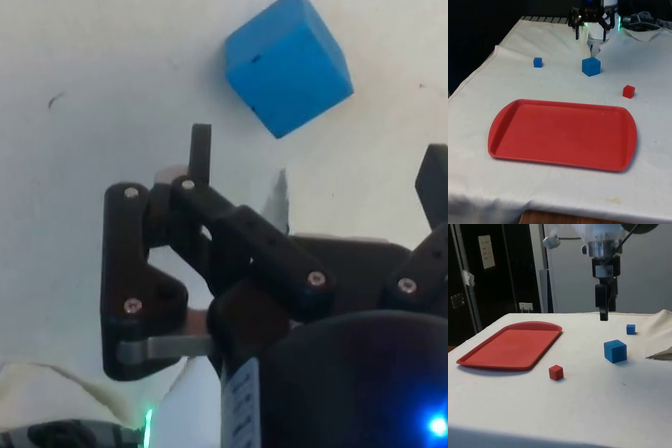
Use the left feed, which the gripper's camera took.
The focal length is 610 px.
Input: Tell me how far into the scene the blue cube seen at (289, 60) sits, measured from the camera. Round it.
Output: About 31 centimetres
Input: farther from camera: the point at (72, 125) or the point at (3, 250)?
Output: The point at (3, 250)
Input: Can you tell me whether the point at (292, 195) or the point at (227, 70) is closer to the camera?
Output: The point at (227, 70)
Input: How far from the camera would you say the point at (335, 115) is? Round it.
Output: About 39 centimetres
